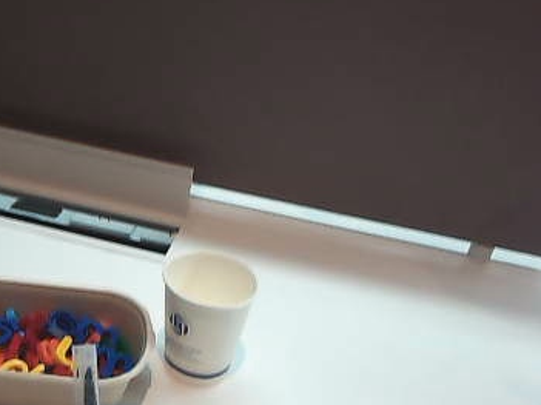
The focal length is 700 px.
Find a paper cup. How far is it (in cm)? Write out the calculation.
Location: (211, 287)
Edges: (210, 253), (210, 376)
Size in the image = 376 − 253 = 123 px
Physical size ≈ 9.5 cm
Depth = focal length × physical size ÷ size in the image = 700 × 9.5 ÷ 123 = 54.1 cm
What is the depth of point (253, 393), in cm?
54.6
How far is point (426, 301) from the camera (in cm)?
68.5
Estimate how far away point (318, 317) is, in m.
0.642
